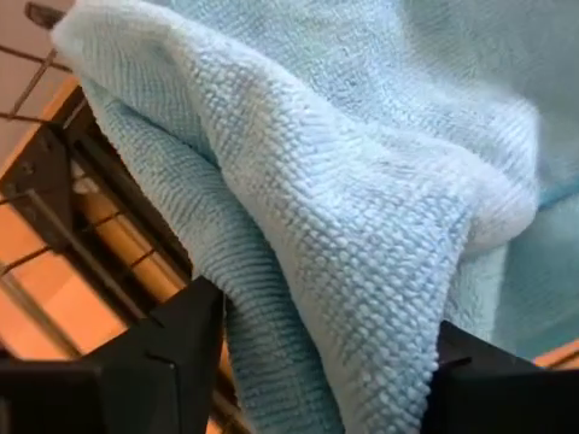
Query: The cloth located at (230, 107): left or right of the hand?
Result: left
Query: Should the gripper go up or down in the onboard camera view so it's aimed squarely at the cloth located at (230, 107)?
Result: up
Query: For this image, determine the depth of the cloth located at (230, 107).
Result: 9.1 centimeters
